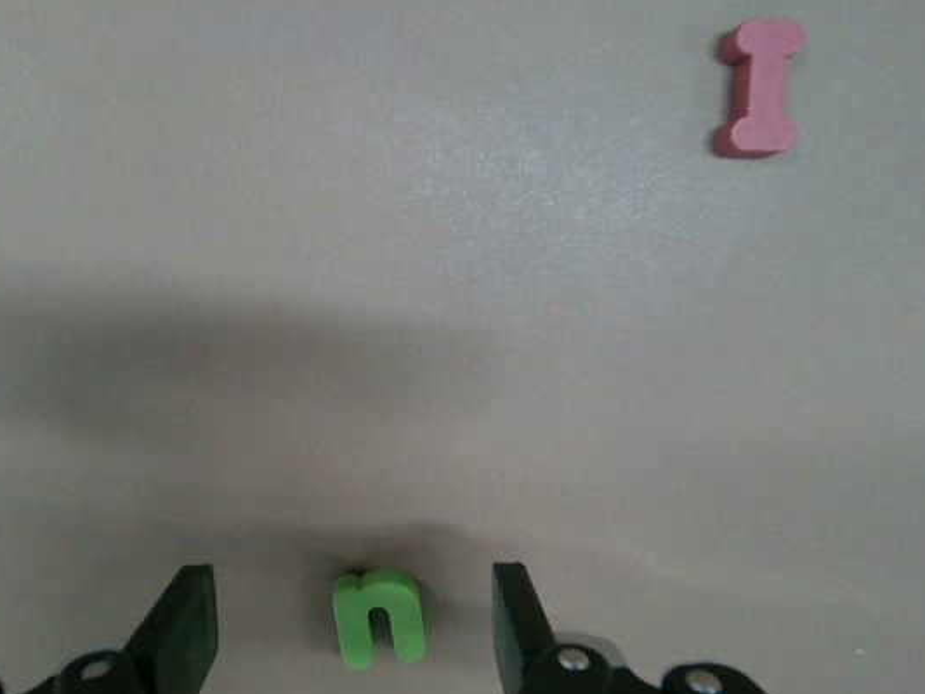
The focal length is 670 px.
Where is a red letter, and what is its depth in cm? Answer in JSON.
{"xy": [759, 87], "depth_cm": 16.5}
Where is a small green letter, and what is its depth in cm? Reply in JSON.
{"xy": [379, 587], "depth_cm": 17.7}
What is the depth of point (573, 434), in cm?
18.2
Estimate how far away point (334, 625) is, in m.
0.19
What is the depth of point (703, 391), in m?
0.18
